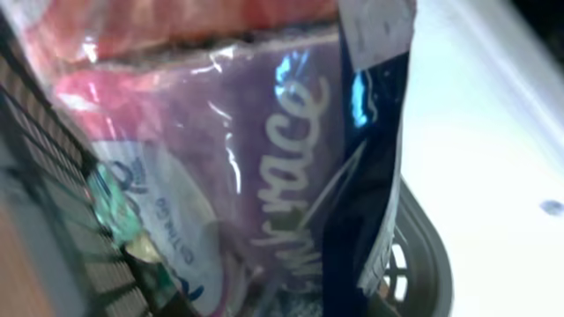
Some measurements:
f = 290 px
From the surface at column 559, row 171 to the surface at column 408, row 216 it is twenty centimetres.
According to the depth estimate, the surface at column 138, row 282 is thirty-seven centimetres from the camera.
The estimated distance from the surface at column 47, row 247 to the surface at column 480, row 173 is forty-four centimetres.
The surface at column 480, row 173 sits thirty-five centimetres from the camera.
